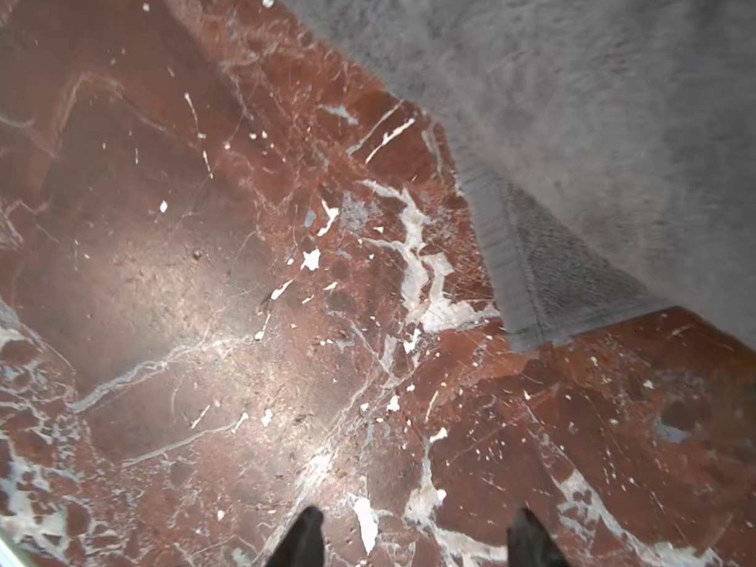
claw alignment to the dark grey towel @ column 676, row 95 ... 7.4 cm to the right, then 8.0 cm up
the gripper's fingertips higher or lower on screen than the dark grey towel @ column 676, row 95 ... lower
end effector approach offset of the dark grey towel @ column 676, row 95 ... 6.2 cm
